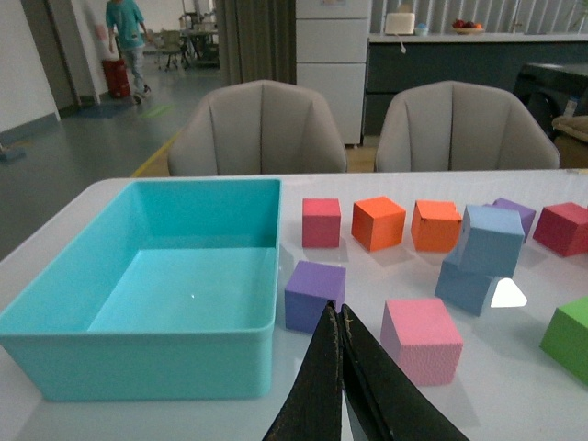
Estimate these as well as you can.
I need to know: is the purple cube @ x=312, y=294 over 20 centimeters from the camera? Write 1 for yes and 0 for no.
1

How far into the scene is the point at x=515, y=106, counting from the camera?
Approx. 100.5 centimeters

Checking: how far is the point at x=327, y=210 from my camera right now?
Approx. 56.5 centimeters

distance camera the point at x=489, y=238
Approx. 40.0 centimeters

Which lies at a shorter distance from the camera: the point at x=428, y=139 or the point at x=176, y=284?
The point at x=176, y=284

